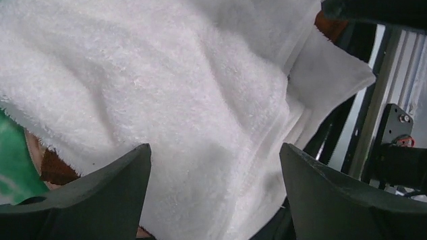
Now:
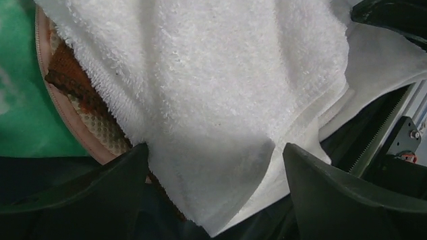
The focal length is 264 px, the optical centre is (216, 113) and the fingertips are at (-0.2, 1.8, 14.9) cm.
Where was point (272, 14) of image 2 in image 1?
[210, 75]
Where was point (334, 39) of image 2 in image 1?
[267, 82]
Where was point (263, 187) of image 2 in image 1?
[245, 217]
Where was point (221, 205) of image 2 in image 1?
out of view
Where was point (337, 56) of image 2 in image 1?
[273, 96]
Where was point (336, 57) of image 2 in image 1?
[272, 96]
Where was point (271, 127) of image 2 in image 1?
[234, 167]
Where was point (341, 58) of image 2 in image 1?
[277, 95]
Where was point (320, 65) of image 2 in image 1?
[258, 108]
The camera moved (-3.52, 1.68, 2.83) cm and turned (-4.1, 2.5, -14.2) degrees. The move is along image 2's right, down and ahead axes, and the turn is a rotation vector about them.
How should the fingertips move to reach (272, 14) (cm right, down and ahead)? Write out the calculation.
In image 1: (210, 75)
Lens distortion: small
Corrected for the turn = (210, 75) rotated by (4.1, -2.5, 14.2) degrees = (210, 54)
Shift in x = 210 - 272 = -62 px
Pixels from centre = 210 - 216 = -6 px
Depth = (focal length · move right - pixels from centre · move ahead) / shift = (264 · (-3.52) - (-6) · 2.83) / (-62) = (-929.28 - (-16.98)) / (-62) = -912.3 / (-62) = 14.7 cm
Right of the camera = (x - centre x) · depth / focal length = (272 - 216) · 14.7 / 264 = 3.1 cm
Down from the camera = (y - centre y) · depth / focal length = (14 - 113) · 14.7 / 264 = -5.5 cm
Offset = (right, down, depth) - fingertips = (3.1, -5.5, 14.7) - (-0.2, 1.8, 14.9) = (3.3, -7.3, -0.2) cm
Would the fingertips close on that exact spot? no
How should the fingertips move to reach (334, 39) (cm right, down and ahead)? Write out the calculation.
In image 1: (267, 82)
Lens distortion: small
Corrected for the turn = (267, 82) rotated by (4.1, -2.5, 14.2) degrees = (264, 75)
Shift in x = 264 - 334 = -70 px
Pixels from centre = 264 - 216 = 48 px
Depth = (focal length · move right - pixels from centre · move ahead) / shift = (264 · (-3.52) - 48 · 2.83) / (-70) = (-929.28 - 135.84) / (-70) = -1065.12 / (-70) = 15.2 cm
Right of the camera = (x - centre x) · depth / focal length = (334 - 216) · 15.2 / 264 = 6.8 cm
Down from the camera = (y - centre y) · depth / focal length = (39 - 113) · 15.2 / 264 = -4.3 cm
Offset = (right, down, depth) - fingertips = (6.8, -4.3, 15.2) - (-0.2, 1.8, 14.9) = (7.0, -6.1, 0.3) cm
Would the fingertips close on that exact spot? no
